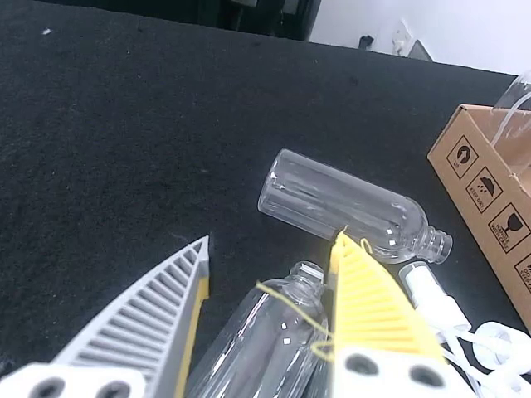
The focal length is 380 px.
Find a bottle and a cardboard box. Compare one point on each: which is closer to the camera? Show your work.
Bottle: pixel (307, 194), depth ≈ 22.8 cm
Cardboard box: pixel (491, 198), depth ≈ 25.7 cm
Comparison: 22.8 < 25.7
Closer to the camera: bottle
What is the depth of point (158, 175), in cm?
26.1
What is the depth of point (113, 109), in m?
0.302
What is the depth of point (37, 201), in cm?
23.0
